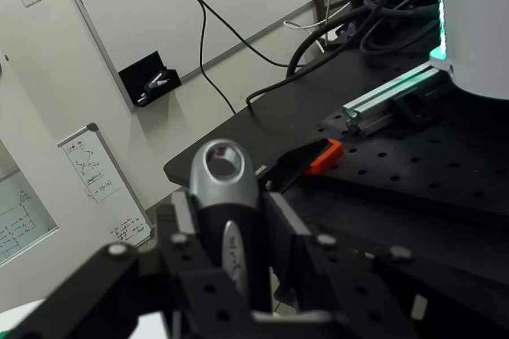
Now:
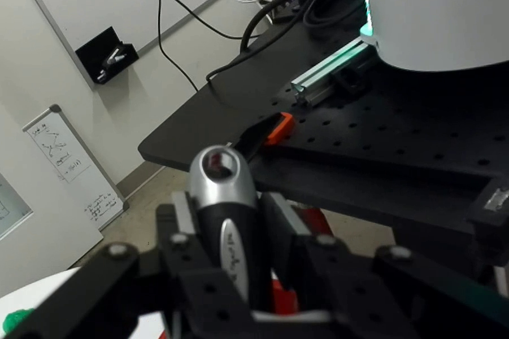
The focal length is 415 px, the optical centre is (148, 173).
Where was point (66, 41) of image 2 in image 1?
[111, 62]
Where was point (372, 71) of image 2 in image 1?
[441, 101]
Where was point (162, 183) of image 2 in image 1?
hidden
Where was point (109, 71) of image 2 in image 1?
[150, 95]
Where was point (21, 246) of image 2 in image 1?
[42, 261]
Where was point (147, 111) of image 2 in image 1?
[185, 139]
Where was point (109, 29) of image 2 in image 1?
[155, 53]
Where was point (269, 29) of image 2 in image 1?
[319, 55]
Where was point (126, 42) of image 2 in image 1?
[170, 67]
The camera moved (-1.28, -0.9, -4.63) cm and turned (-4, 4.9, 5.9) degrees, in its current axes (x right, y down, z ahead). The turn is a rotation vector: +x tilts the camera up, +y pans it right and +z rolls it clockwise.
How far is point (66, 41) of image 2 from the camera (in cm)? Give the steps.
Match in image 1: (111, 62)
Lens distortion: small
With the camera's turn undone = (111, 62) rotated by (4, -4.9, -5.9) degrees = (61, 35)
Disparity in y = 35 − 41 = -6 px, too small to triangulate
Estimated depth ≈ 161.1 cm
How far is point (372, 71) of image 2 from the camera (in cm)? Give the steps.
Match in image 1: (441, 101)
Lens distortion: small
With the camera's turn undone = (441, 101) rotated by (4, -4.9, -5.9) degrees = (385, 48)
Disparity in y = 48 − 71 = -23 px
Pixels from centre = 48 − 173 = -125 px
Depth = (focal length × move down − pixels from centre × move ahead) ÷ disparity = (415 × (-0.9) − (-125) × (-4.63)) ÷ (-23) = (-373.5 − 578.75) ÷ (-23) = -952.25 ÷ (-23) = 41.4 cm
